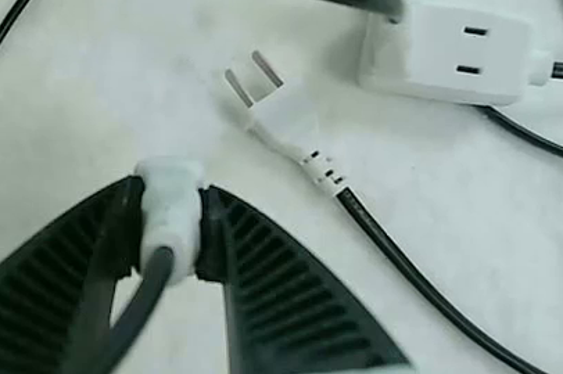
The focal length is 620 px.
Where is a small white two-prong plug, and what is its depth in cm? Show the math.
Pixel: (280, 118)
Edge pixels: (271, 147), (311, 99)
Apparent size = √((311 - 271)² + (147 - 99)²) = 62 px
True size ≈ 2.2 cm
Depth = focal length × true size / apparent size = 620 × 2.2 / 62 = 22.0 cm
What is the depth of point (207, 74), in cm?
21.6
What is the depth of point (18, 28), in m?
0.219
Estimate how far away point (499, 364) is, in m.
0.190
